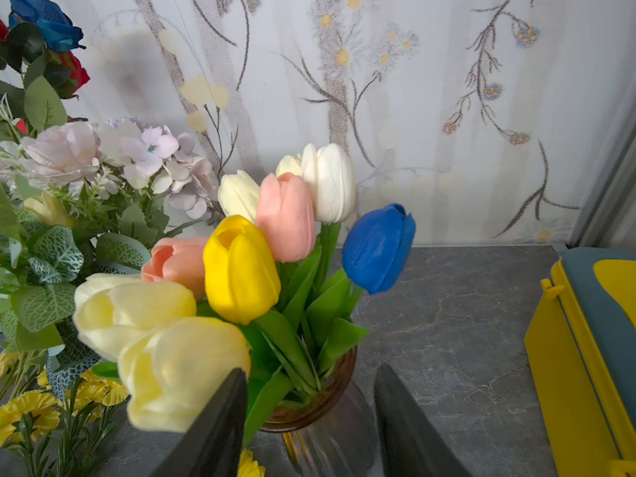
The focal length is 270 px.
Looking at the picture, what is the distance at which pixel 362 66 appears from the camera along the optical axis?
0.392 meters

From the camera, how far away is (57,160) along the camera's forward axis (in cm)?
19.4

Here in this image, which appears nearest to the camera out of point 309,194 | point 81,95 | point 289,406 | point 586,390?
point 309,194

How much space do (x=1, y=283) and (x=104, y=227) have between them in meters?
0.079

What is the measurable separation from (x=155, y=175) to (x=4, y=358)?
21.61 inches

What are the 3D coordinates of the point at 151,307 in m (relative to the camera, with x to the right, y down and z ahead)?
(-0.064, 0.025, 0.101)

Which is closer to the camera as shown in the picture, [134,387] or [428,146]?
[134,387]

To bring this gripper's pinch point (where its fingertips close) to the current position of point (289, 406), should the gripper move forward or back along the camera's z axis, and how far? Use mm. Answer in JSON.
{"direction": "forward", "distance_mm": 74}

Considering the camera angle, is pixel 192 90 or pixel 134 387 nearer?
pixel 134 387

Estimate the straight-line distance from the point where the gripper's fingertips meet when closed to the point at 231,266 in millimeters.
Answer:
51

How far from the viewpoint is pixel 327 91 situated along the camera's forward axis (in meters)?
0.420

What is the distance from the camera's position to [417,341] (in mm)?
409

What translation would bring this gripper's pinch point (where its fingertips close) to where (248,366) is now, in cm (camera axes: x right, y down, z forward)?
(-2.3, -0.2, 0.8)

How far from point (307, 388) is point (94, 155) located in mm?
238

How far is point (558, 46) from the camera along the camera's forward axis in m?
0.347

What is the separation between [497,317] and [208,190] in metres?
0.429

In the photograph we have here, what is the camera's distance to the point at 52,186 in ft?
0.652

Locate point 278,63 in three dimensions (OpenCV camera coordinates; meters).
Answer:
(-0.062, -0.254, 0.407)

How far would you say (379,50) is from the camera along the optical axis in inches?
14.83

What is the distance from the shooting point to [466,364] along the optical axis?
0.375 m

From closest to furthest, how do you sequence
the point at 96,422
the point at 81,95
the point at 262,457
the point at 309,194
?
the point at 309,194
the point at 262,457
the point at 96,422
the point at 81,95

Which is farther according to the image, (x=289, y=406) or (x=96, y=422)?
(x=96, y=422)

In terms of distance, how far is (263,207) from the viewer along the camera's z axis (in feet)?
0.453

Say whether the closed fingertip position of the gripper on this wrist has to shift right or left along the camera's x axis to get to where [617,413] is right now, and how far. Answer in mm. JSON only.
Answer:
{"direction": "right", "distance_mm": 214}

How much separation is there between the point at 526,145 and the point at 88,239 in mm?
571

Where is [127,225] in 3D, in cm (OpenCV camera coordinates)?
(-17.6, -1.1, 23.8)

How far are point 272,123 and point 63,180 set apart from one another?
0.327 meters
